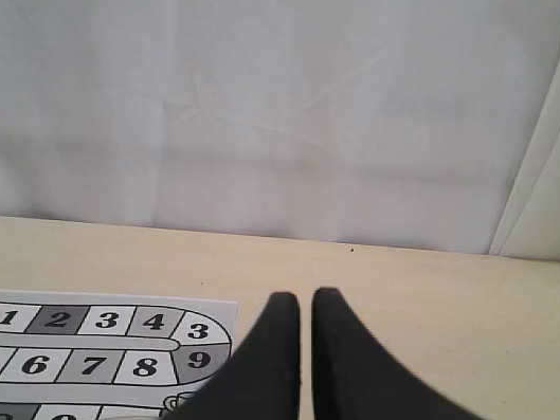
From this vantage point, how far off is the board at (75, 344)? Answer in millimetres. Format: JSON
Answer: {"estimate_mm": 481}
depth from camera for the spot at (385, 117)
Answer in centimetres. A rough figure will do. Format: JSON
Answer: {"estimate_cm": 66}
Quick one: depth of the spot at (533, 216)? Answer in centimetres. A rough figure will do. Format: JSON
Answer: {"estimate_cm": 71}
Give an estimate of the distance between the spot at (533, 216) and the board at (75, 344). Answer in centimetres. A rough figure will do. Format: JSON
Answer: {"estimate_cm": 59}
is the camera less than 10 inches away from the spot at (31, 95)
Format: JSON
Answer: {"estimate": false}
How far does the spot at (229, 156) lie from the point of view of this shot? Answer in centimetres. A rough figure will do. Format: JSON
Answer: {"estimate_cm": 69}
